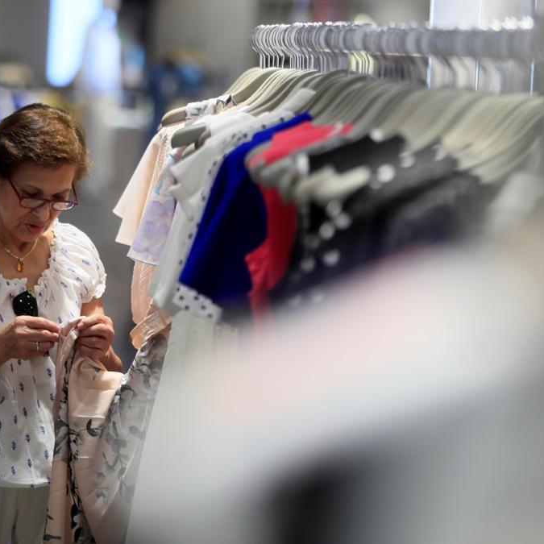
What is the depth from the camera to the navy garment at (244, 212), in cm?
499.3
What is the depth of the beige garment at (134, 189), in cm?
567.2
